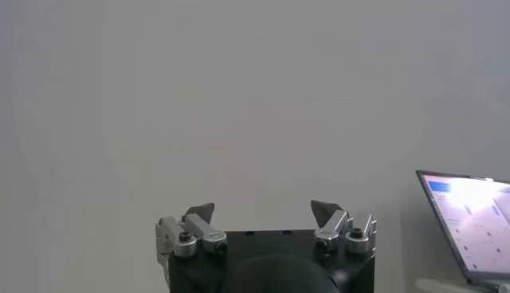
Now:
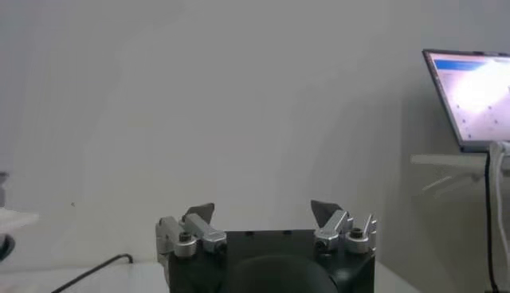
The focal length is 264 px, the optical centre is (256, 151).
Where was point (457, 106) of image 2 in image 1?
[457, 231]
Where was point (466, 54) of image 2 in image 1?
[455, 177]
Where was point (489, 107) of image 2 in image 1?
[488, 234]
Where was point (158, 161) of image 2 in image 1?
[149, 269]
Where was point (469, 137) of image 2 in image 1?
[475, 267]
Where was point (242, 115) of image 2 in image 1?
[242, 224]
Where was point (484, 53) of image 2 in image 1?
[472, 177]
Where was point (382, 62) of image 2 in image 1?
[378, 178]
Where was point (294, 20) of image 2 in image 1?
[297, 137]
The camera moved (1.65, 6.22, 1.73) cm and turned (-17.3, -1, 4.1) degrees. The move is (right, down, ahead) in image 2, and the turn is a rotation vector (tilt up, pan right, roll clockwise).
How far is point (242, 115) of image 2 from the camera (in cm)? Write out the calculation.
Match in image 1: (242, 224)
Lens distortion: small
Corrected for the turn = (242, 224) rotated by (17.3, 1, -4.1) degrees = (249, 143)
Shift in y = 143 - 115 = 28 px
Pixels from centre = 143 - 151 = -8 px
Depth = (focal length * move down - pixels from centre * move ahead) / shift = (264 * 6.22 - (-8) * 1.73) / 28 = (1642.08 - (-13.84)) / 28 = 1655.92 / 28 = 59.1 cm
